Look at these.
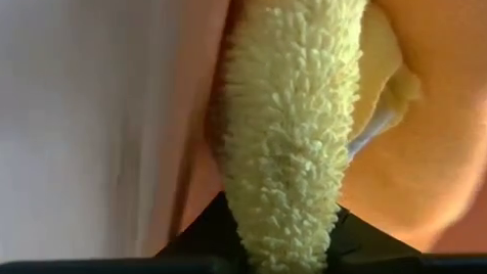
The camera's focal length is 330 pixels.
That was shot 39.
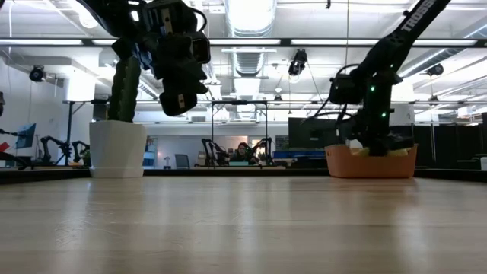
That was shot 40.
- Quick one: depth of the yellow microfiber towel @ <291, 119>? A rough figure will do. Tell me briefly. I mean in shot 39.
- 7 cm, roughly.
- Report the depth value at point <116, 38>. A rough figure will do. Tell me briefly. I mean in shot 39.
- 10 cm from the camera.
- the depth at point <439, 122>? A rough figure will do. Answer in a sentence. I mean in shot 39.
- It's about 11 cm away.
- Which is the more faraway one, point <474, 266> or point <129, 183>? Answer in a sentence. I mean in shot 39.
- I think point <129, 183>.
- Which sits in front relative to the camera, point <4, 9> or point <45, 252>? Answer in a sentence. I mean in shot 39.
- Pretty sure it's point <4, 9>.
